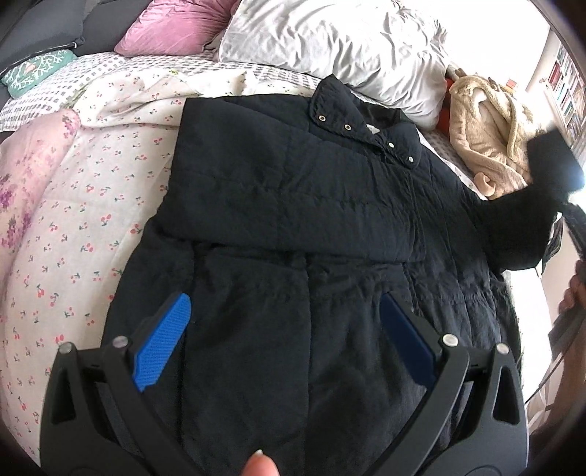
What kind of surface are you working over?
It is a bed covered with pale bedding that has a small floral print.
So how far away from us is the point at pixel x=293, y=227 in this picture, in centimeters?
23.4 cm
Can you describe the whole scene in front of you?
A dark garment with snap buttons at the collar is spread out on a floral-patterned bed, and a person's hand at the right is near one raised sleeve. Pillows and a beige fabric item lie around the far side of the bed. Black gripper parts with blue pads reach in from the bottom of the view.
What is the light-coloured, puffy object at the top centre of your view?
A white pillow.
